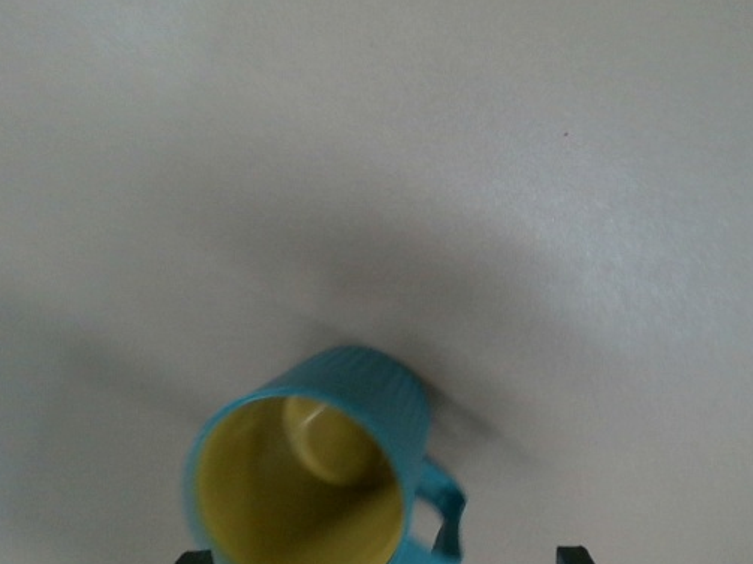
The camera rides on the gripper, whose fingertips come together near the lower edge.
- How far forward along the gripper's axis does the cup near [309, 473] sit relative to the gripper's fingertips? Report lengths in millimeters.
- Around 125 millimeters to go.
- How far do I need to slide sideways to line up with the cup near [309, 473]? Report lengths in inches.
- Roughly 2 inches to the left.
